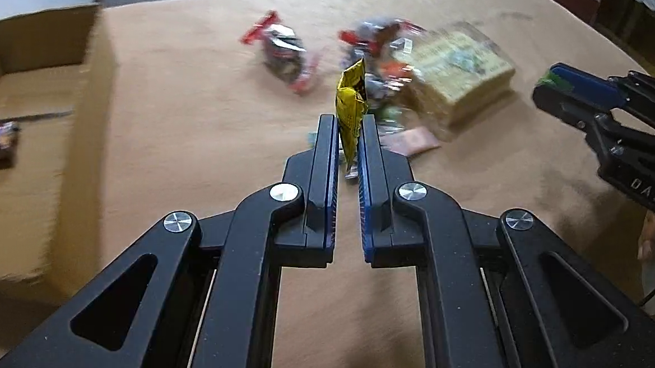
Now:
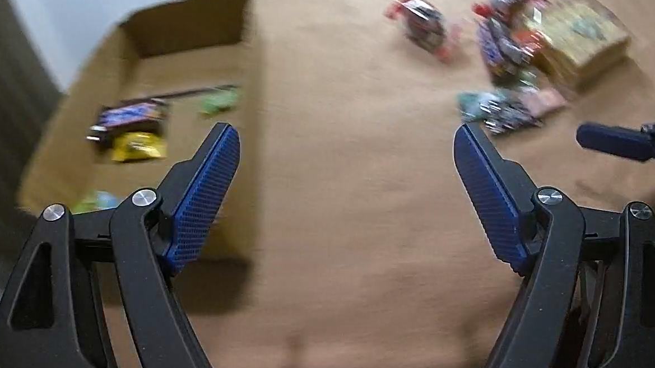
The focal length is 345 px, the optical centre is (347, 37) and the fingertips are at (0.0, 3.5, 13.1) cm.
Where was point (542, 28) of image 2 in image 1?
[412, 61]
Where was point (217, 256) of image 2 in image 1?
[53, 301]
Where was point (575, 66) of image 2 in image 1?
[446, 103]
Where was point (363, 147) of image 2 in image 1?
[197, 189]
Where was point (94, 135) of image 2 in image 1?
out of view
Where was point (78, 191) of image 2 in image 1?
out of view
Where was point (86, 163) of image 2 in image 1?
out of view
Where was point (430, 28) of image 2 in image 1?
[287, 57]
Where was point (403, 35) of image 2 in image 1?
[259, 63]
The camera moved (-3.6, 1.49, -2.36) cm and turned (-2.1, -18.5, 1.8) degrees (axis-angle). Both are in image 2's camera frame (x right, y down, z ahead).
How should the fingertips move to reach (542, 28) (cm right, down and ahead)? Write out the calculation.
In image 1: (412, 61)
Lens distortion: significant, but it mostly cancels in the depth
Without the rotation = (412, 61) rotated by (2.1, 18.5, -1.8) degrees = (540, 46)
Parallax in y = 46 - 28 = 18 px
Pixels from centre = 46 - 37 = 9 px
Depth = (focal length * move down - pixels from centre * move ahead) / parallax = (345 * 1.49 - 9 * (-2.36)) / 18 = (514.05 - (-21.24)) / 18 = 535.29 / 18 = 29.7 cm
Right of the camera: about 18.9 cm
Down from the camera: about -0.8 cm
From the fingertips = (right, down, depth) - fingertips = (18.9, -0.8, 29.7) - (0.0, 3.5, 13.1) = (18.9, -4.3, 16.6) cm
If I closed now, would that point be between the fingertips? no
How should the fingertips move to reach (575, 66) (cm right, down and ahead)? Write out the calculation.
In image 1: (446, 103)
Lens distortion: too large to triangulate
Depth by eye: about 24.9 cm
Right of the camera: about 19.5 cm
Down from the camera: about 2.5 cm
From the fingertips = (right, down, depth) - fingertips = (19.5, 2.5, 24.9) - (0.0, 3.5, 13.1) = (19.5, -1.0, 11.8) cm
If I closed now, would that point be between the fingertips? no
